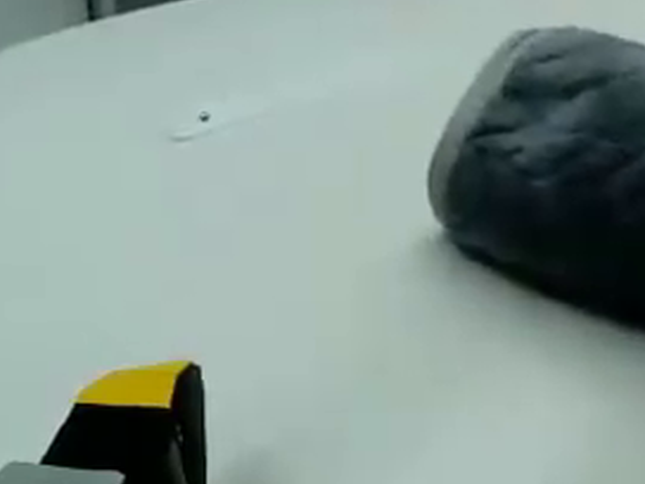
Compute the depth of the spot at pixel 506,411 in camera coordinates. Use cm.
The range from the camera to the spot at pixel 506,411 is 15.4 cm.
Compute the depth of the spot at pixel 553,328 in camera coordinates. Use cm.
The range from the camera to the spot at pixel 553,328 is 17.9 cm.
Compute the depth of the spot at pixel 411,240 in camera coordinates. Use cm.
The range from the camera to the spot at pixel 411,240 is 23.4 cm.
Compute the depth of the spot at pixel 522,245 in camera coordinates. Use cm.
The range from the camera to the spot at pixel 522,245 is 18.7 cm.
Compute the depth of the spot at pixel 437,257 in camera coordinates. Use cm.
The range from the camera to the spot at pixel 437,257 is 22.4 cm.
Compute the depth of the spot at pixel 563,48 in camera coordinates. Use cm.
The range from the camera to the spot at pixel 563,48 is 20.4 cm.
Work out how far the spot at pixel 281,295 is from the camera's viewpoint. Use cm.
Seen from the camera, the spot at pixel 281,295 lies at a depth of 21.4 cm.
